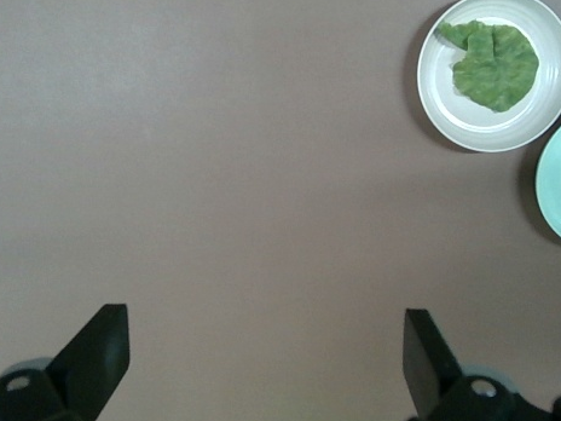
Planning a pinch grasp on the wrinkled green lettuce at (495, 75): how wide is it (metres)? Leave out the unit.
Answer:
0.104
